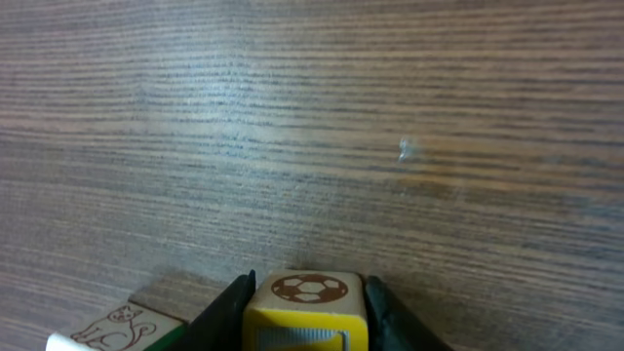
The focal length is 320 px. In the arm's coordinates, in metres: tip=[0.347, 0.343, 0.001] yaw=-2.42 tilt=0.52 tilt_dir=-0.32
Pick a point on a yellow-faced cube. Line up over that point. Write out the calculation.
Yellow-faced cube: pixel (304, 315)
Spot straight below the gripper: (308, 290)
Gap right in the image ≈ 0.005 m
Gap up in the image ≈ 0.001 m
Image right, in the arm's axes = (cos(yaw), sin(yaw)) = (cos(-2.42), sin(-2.42)) = (-0.751, -0.661)
Image up, in the arm's axes = (-sin(yaw), cos(yaw)) = (0.661, -0.751)
Move = gap right × image right + gap up × image up = 0.005 × (-0.751, -0.661) + 0.001 × (0.661, -0.751) = (-0.003, -0.004) m
Goal = tip + move = (0.347, 0.343) + (-0.003, -0.004) = (0.344, 0.339) m
Distance to move = √((-0.003)² + (-0.004)²) = 0.005 m
Lined up before the move (within 0.02 m)? 0.005 < 0.02, so yes
